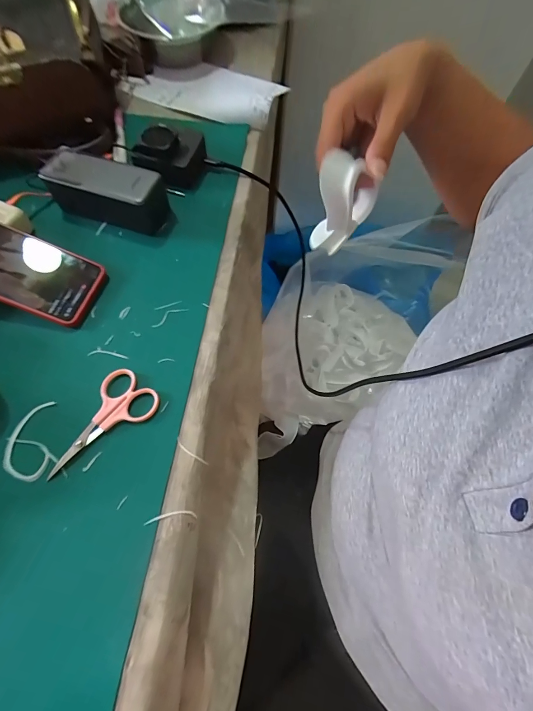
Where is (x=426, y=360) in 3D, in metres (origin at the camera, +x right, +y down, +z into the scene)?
(0.122, 0.004, 0.260)

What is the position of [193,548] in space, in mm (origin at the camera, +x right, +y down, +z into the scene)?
(-63, 164, 291)

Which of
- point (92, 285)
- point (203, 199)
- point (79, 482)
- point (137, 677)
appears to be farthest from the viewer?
point (203, 199)

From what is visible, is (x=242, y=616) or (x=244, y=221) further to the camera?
(x=244, y=221)

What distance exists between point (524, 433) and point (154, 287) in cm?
34.9

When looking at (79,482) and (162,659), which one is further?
(79,482)

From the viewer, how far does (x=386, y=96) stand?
0.272 meters

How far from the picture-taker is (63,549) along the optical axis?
0.908ft

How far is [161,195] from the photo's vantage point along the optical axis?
402 mm

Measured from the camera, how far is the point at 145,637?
255 millimetres

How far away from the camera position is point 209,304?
0.373 m

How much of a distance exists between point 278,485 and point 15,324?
1.316 ft

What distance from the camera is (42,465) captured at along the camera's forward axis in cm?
30.1

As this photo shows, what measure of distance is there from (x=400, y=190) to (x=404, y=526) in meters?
0.463

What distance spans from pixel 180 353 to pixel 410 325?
28.71 inches

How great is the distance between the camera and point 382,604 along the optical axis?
0.287 m

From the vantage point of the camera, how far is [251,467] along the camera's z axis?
16.81 inches

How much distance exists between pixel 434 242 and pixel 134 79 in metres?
0.533

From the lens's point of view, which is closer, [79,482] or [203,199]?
[79,482]

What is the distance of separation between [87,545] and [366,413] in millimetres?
293

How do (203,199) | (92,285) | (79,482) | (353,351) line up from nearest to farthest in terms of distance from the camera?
1. (79,482)
2. (92,285)
3. (203,199)
4. (353,351)

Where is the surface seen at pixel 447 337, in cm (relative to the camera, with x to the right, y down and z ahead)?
(12.7, -1.3, 23.9)

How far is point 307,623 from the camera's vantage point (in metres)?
0.435
